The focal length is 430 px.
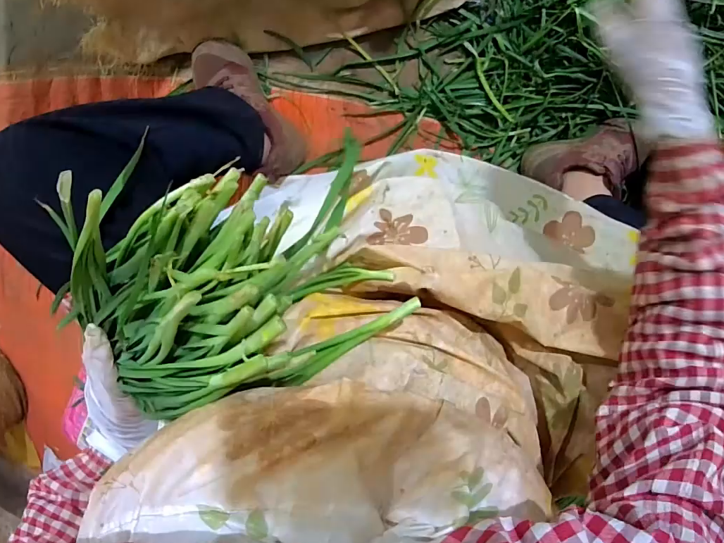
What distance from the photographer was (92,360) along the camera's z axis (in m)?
0.297

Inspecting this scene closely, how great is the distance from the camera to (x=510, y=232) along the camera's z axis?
16.38 inches

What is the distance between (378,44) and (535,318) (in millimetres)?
459

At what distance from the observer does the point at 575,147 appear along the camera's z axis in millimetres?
559

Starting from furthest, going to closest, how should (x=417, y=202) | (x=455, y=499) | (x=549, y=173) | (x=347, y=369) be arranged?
(x=549, y=173), (x=417, y=202), (x=347, y=369), (x=455, y=499)

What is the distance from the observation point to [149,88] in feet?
1.969

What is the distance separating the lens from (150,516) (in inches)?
6.67

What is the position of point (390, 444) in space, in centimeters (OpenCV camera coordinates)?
(1.6, 8.8, 20.9)

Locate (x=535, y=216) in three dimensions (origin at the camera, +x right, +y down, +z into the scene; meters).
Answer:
(0.215, -0.068, 0.501)

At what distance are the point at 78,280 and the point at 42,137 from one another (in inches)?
5.10

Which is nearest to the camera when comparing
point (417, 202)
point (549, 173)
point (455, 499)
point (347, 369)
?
point (455, 499)

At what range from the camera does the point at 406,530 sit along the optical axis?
0.167 m

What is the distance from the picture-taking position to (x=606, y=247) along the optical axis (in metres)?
0.439

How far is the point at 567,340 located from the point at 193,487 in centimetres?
29.3

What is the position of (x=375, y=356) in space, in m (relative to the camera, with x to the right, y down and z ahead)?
(0.009, 0.056, 0.280)

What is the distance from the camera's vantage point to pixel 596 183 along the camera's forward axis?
0.528m

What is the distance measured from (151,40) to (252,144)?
27.3 centimetres

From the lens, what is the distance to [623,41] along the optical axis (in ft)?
0.771

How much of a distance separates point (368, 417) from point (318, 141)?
1.623 feet

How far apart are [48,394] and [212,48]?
3.096ft

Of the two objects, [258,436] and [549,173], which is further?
[549,173]
